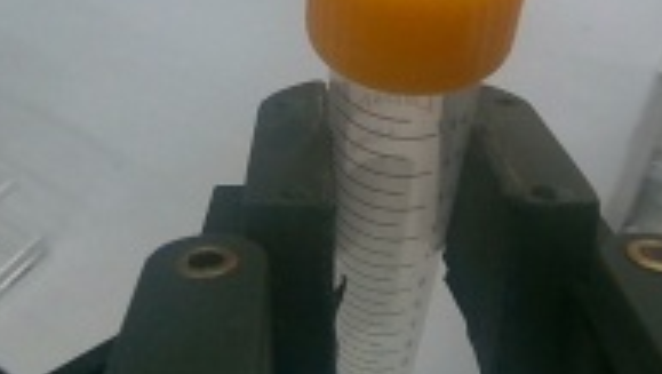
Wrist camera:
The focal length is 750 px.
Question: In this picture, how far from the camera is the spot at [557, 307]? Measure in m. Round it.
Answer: 0.08

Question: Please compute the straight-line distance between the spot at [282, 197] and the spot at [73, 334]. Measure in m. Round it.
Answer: 0.17

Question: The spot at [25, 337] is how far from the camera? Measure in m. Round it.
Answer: 0.22

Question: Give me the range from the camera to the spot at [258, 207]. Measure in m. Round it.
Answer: 0.07

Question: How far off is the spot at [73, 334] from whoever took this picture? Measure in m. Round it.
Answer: 0.22

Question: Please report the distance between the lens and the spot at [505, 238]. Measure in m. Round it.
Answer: 0.08

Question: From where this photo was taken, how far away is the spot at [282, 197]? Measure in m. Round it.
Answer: 0.07

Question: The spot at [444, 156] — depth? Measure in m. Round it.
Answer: 0.08

